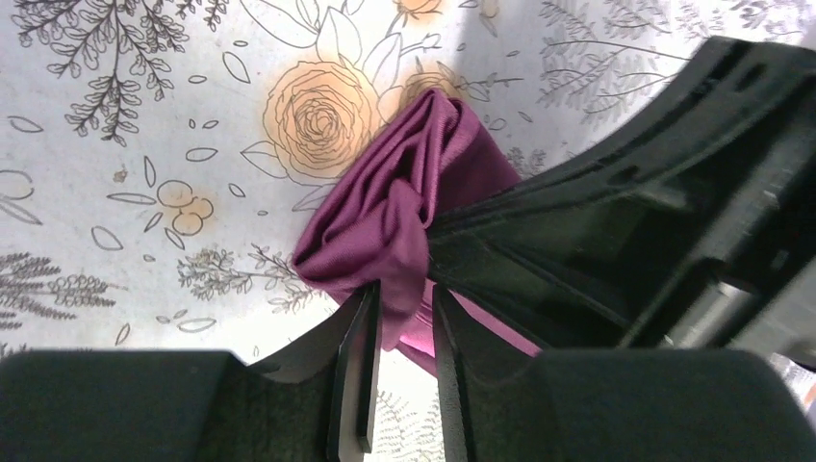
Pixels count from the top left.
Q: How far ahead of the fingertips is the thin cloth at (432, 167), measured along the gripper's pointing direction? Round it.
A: Around 1 in
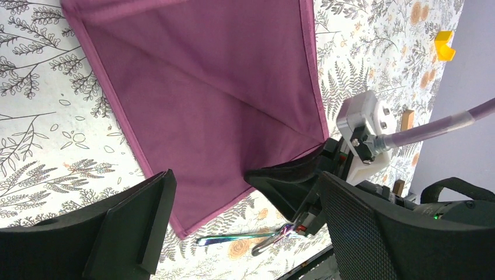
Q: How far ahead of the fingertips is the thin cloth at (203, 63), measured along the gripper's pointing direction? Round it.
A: Around 5 in
